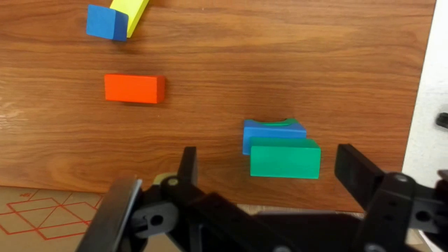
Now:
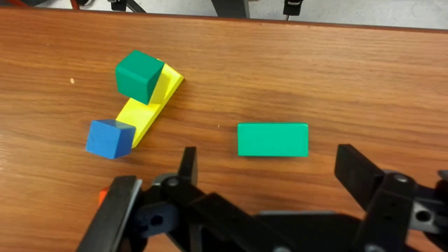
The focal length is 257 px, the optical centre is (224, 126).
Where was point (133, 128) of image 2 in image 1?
[126, 16]
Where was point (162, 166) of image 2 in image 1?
[158, 53]
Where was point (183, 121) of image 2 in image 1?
[172, 8]
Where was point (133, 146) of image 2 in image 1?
[128, 35]
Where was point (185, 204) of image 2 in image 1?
on the gripper
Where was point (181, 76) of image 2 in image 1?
out of view
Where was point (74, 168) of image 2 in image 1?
[77, 65]
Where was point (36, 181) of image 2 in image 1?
[44, 81]
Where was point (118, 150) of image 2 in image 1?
[116, 31]
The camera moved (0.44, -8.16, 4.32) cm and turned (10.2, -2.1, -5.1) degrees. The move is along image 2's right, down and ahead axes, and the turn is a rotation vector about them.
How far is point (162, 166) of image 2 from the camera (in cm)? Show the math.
Match in image 1: (158, 53)
Lens distortion: small
With the camera's turn undone = (158, 53) rotated by (-10.2, 2.1, 5.1) degrees = (175, 96)
Parallax in y = 96 - 166 = -70 px
Pixels from centre = 96 - 126 = -30 px
Depth = (focal length * move down - pixels from centre * move ahead) / parallax = (257 * (-8.16) - (-30) * 4.32) / (-70) = (-2097.12 - (-129.6)) / (-70) = -1967.52 / (-70) = 28.1 cm
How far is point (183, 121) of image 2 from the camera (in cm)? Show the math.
Match in image 1: (172, 8)
Lens distortion: small
With the camera's turn undone = (172, 8) rotated by (-10.2, 2.1, 5.1) degrees = (193, 57)
Parallax in y = 57 - 121 = -64 px
Pixels from centre = 57 - 126 = -69 px
Depth = (focal length * move down - pixels from centre * move ahead) / parallax = (257 * (-8.16) - (-69) * 4.32) / (-64) = (-2097.12 - (-298.08)) / (-64) = -1799.04 / (-64) = 28.1 cm
